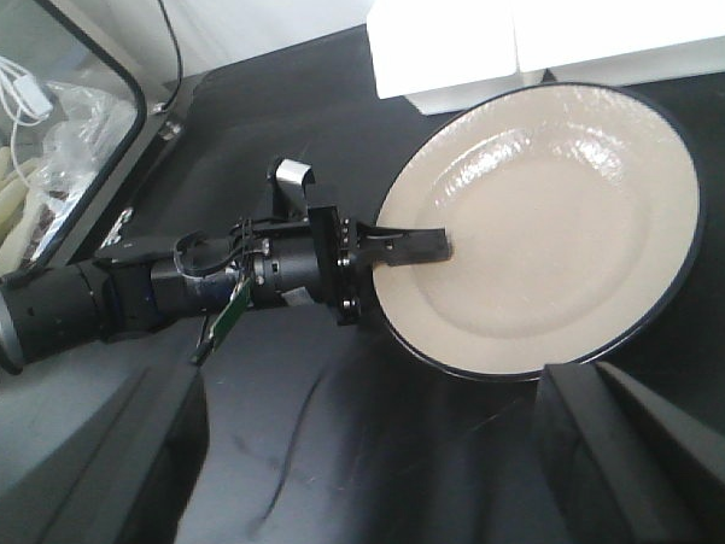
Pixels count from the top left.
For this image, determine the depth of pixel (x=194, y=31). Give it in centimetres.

104

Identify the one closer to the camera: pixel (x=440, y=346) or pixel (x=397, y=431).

pixel (x=440, y=346)

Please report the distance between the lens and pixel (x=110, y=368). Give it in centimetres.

70

